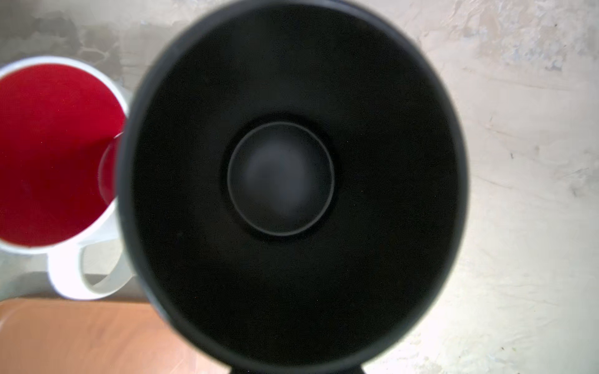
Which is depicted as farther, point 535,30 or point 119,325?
point 535,30

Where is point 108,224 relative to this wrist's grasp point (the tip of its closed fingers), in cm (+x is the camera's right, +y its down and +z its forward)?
(-8.7, -3.3, 0.5)

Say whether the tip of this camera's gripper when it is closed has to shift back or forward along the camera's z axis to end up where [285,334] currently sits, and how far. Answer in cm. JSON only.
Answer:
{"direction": "back", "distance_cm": 3.1}

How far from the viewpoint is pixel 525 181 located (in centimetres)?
18.8

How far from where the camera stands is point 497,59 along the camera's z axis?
19.6 cm

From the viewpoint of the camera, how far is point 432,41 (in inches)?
7.67

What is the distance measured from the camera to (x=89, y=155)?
5.88 inches

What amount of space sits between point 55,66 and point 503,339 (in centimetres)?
34.6

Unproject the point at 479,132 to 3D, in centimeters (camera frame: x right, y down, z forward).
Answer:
(16.5, -4.4, 19.0)

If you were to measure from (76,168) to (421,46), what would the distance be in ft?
0.949

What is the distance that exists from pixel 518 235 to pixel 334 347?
0.734 feet

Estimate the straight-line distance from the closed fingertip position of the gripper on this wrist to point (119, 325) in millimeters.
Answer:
162

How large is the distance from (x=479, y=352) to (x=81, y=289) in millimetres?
285

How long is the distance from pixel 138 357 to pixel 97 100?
17.6cm

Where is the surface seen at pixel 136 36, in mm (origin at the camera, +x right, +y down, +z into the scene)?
(-140, -121, 184)

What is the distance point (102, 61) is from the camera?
181 millimetres

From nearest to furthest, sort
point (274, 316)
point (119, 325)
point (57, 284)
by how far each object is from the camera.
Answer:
point (274, 316) < point (57, 284) < point (119, 325)

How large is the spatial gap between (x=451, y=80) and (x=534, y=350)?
22.8 cm

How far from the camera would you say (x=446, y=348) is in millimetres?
175

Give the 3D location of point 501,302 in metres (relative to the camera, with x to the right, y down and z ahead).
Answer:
(0.175, 0.095, 0.179)

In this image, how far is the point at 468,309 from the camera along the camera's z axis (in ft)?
0.583

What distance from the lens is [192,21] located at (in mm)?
188

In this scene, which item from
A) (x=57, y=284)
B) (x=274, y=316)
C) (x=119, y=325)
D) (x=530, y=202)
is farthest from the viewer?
(x=530, y=202)

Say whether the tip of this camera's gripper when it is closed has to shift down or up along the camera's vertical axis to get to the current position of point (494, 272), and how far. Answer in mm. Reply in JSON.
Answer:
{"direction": "down", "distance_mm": 21}

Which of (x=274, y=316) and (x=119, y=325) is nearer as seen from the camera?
(x=274, y=316)

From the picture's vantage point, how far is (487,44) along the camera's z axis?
197 mm

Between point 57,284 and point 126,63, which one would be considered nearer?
point 57,284
